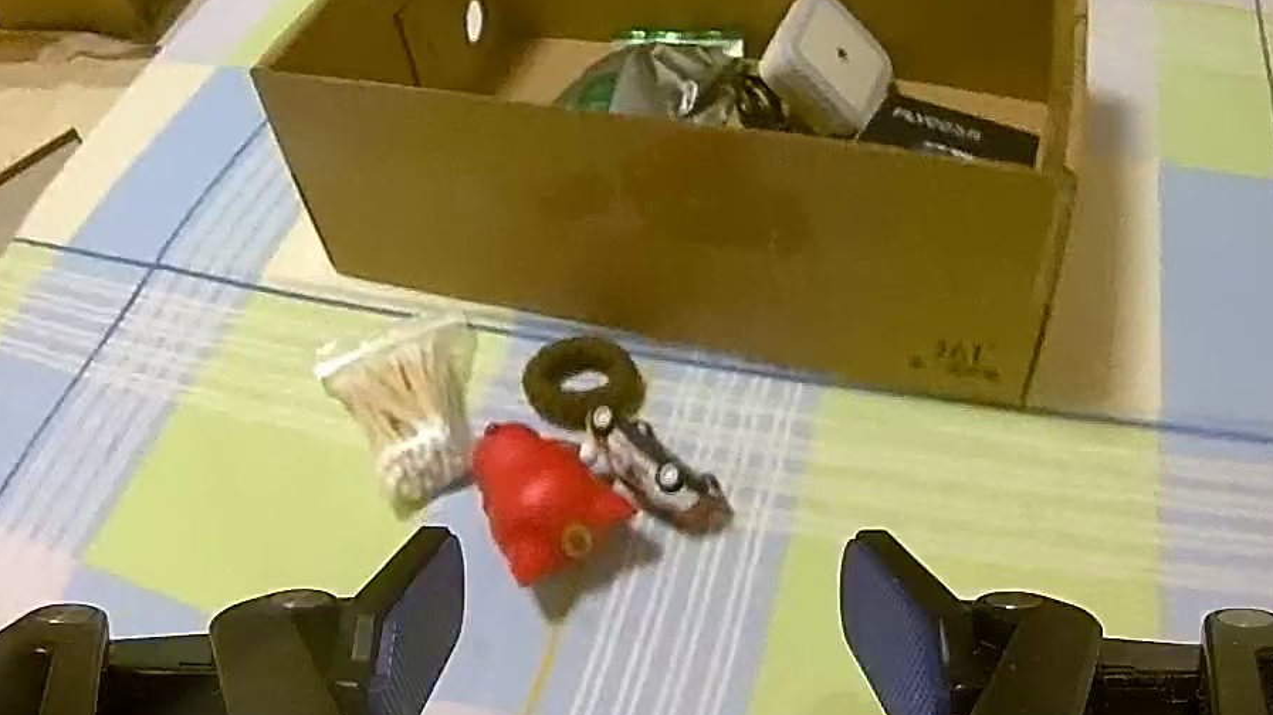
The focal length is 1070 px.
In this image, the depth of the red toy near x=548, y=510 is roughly 36.9 centimetres.
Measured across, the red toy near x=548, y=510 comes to 4.2 centimetres.
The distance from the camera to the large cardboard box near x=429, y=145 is 41.3 centimetres.
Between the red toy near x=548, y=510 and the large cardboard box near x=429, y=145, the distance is 15.1 centimetres.
